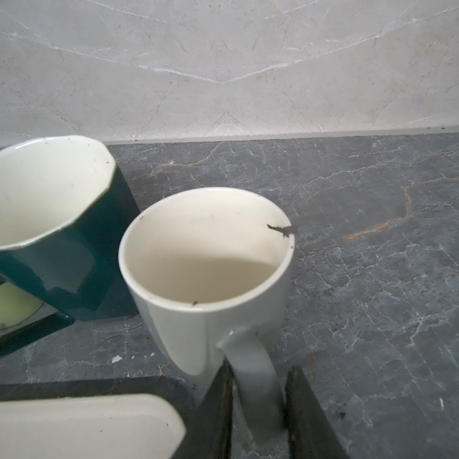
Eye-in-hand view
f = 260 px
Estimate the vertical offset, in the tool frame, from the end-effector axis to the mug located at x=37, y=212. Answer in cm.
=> Up by 2.6 centimeters
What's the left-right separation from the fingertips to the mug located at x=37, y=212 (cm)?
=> Left by 14.0 centimeters
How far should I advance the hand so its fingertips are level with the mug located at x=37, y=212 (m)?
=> 0.083 meters
